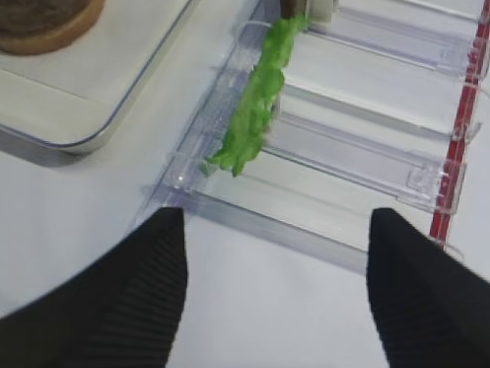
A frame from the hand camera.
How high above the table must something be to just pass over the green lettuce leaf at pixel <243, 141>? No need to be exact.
About 106 millimetres
